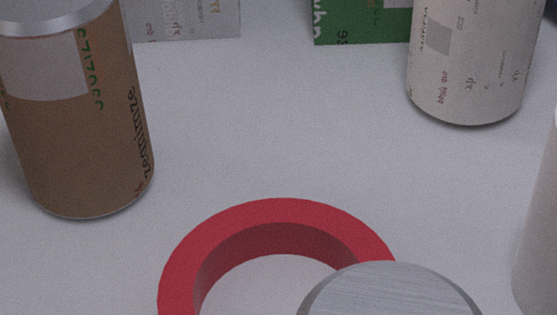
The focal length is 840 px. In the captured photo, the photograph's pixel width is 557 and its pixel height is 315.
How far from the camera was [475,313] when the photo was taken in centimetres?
22.2

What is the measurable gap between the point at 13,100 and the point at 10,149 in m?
0.102

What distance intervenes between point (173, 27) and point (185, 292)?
213 millimetres

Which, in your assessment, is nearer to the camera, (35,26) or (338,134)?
(35,26)

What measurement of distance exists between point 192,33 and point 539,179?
261 mm

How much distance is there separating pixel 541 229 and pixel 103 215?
0.212 m

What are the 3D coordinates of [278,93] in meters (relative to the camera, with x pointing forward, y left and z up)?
(0.490, 0.000, 0.038)

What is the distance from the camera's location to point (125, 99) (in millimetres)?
389

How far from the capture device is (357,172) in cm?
44.3

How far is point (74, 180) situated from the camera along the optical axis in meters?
0.400

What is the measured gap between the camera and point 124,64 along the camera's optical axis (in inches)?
14.95

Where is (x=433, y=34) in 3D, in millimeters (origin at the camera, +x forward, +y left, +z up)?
(429, -80, 63)

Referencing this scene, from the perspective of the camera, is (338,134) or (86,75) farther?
(338,134)

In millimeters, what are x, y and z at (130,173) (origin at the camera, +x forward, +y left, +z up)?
(416, 73, -8)

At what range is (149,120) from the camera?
0.477 m

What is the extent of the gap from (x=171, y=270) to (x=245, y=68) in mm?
175

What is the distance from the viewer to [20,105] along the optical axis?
1.215 ft

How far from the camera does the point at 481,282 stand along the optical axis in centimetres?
39.0

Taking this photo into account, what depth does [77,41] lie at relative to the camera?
34.9 centimetres

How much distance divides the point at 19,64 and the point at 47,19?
0.025 metres
